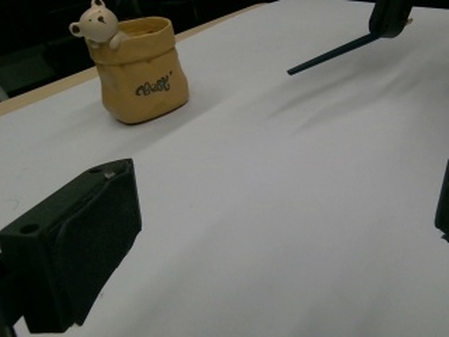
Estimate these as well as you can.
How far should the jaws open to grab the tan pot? approximately 7.0 centimetres
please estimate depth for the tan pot approximately 26.5 centimetres
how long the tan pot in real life approximately 10.1 centimetres
